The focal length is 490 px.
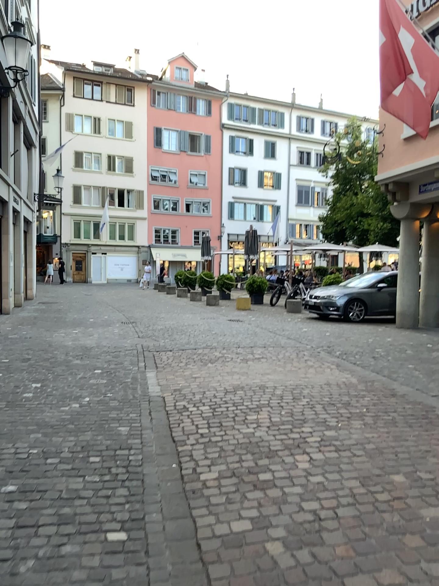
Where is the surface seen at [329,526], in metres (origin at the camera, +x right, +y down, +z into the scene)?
(0.56, 1.22, 2.47)

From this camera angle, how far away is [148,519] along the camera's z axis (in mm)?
2592

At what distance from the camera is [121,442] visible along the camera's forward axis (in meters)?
3.73

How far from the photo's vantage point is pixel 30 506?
2.70m

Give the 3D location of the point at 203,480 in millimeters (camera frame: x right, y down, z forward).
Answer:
(-95, 1216, 3049)

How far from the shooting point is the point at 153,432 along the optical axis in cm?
395

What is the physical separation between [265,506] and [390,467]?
3.31ft

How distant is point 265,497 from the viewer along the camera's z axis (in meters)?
2.81

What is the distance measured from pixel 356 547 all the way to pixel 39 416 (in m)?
2.97

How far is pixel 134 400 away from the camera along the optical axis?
190 inches

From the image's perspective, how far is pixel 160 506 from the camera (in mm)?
2742

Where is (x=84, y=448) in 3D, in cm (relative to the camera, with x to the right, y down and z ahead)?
(-98, 119, 357)

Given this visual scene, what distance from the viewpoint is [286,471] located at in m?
3.14

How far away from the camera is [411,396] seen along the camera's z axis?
4938mm
